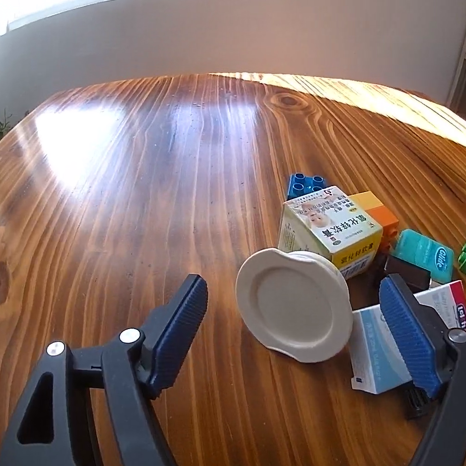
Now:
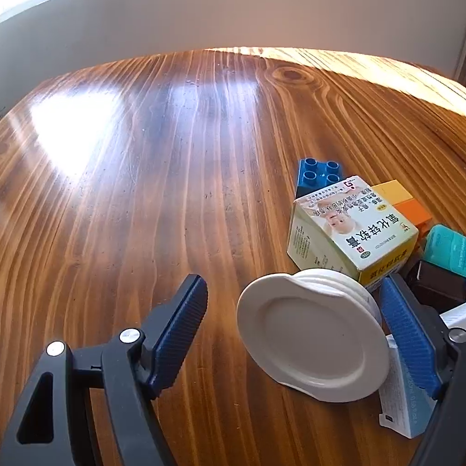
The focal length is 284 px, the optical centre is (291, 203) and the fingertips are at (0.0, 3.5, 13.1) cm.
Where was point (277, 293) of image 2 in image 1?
[268, 264]
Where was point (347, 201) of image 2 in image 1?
[325, 204]
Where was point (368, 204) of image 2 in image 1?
[342, 207]
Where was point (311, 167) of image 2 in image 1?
[299, 180]
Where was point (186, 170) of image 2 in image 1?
[194, 180]
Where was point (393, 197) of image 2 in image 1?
[366, 205]
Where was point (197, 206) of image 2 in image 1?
[203, 211]
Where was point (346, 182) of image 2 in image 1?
[326, 190]
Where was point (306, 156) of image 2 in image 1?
[296, 171]
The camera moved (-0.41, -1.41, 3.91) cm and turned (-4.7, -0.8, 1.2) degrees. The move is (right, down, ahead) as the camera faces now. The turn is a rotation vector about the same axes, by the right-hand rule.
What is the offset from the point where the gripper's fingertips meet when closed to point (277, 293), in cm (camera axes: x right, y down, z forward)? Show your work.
In image 1: (268, 264)
Lens distortion: small
With the camera's turn undone = (268, 264) rotated by (4.7, 0.8, -1.2) degrees = (273, 240)
Parallax in y = 240 - 293 = -53 px
Pixels from centre = 240 - 203 = 37 px
Depth = (focal length × move down - pixels from centre × move ahead) / parallax = (284 × (-1.41) - 37 × 3.91) / (-53) = (-400.44 - 144.67) / (-53) = -545.11 / (-53) = 10.3 cm
Right of the camera = (x - centre x) × depth / focal length = (277 - 291) × 10.3 / 284 = -0.5 cm
Down from the camera = (y - centre y) × depth / focal length = (293 - 203) × 10.3 / 284 = 3.3 cm
From the fingertips = (right, down, depth) - fingertips = (-0.5, 3.3, 10.3) - (0.0, 3.5, 13.1) = (-0.5, -0.2, -2.8) cm
Between the fingers? maybe
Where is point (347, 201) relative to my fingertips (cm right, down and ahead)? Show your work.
In image 1: (325, 204)
Lens distortion: small
With the camera's turn undone = (325, 204) rotated by (4.7, 0.8, -1.2) degrees = (329, 180)
Parallax in y = 180 - 201 = -21 px
Pixels from centre = 180 - 203 = -23 px
Depth = (focal length × move down - pixels from centre × move ahead) / parallax = (284 × (-1.41) - (-23) × 3.91) / (-21) = (-400.44 - (-89.93)) / (-21) = -310.51 / (-21) = 14.8 cm
Right of the camera = (x - centre x) × depth / focal length = (347 - 291) × 14.8 / 284 = 2.9 cm
Down from the camera = (y - centre y) × depth / focal length = (201 - 203) × 14.8 / 284 = -0.1 cm
From the fingertips = (right, down, depth) - fingertips = (2.9, -0.1, 14.8) - (0.0, 3.5, 13.1) = (2.9, -3.6, 1.7) cm
Between the fingers? no
